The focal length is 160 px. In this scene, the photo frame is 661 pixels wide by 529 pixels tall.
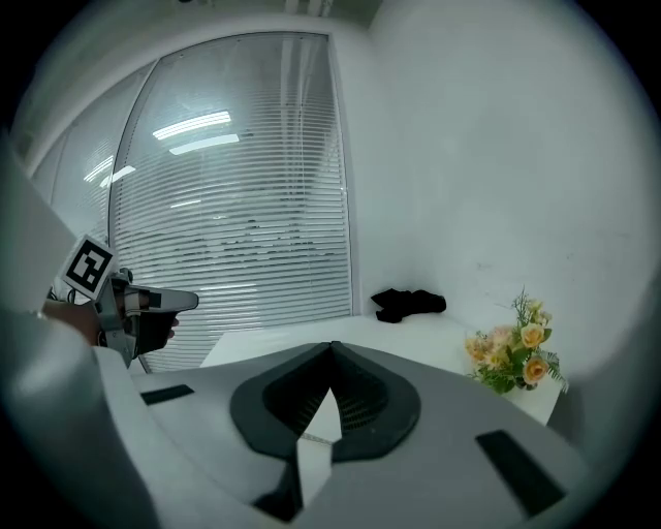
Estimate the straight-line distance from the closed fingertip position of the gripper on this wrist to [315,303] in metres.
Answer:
0.499

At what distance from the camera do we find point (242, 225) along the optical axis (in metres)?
0.500

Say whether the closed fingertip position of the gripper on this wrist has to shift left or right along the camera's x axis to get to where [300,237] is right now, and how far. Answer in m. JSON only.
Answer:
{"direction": "left", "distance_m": 0.108}

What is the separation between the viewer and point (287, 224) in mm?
547

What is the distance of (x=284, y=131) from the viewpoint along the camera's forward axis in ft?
1.649

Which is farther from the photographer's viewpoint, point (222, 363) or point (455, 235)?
point (455, 235)

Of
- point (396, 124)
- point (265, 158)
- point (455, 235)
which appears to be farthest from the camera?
point (396, 124)

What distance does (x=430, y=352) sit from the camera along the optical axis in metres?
0.333

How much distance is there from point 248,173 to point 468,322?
93.1 centimetres

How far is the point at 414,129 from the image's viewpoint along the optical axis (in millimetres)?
490

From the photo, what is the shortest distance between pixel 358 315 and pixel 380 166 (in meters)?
0.610

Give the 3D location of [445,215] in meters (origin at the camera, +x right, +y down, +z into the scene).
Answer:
(0.404, -0.172, 0.468)

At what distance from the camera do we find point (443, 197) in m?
0.461

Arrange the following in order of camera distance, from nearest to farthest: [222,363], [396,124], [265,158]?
[222,363], [265,158], [396,124]

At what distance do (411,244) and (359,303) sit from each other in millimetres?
334

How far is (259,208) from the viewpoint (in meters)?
0.512

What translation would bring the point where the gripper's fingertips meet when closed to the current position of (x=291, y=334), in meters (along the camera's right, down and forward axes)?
(-0.127, 0.184, 0.387)

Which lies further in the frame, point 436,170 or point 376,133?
point 376,133

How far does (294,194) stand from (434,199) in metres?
0.524

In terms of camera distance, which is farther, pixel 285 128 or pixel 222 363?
pixel 285 128

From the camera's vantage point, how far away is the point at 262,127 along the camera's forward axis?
471mm

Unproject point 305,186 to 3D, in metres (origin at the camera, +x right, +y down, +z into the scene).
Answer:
(-0.099, -0.295, 0.553)

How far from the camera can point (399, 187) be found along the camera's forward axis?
586mm

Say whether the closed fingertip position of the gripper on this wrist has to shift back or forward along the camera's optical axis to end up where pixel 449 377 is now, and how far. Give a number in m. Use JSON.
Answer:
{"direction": "back", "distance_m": 0.055}

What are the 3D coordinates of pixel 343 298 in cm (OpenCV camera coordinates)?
(4.9, 13.8, 62.4)

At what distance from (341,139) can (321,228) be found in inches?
14.82

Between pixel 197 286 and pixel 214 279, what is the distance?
0.253 feet
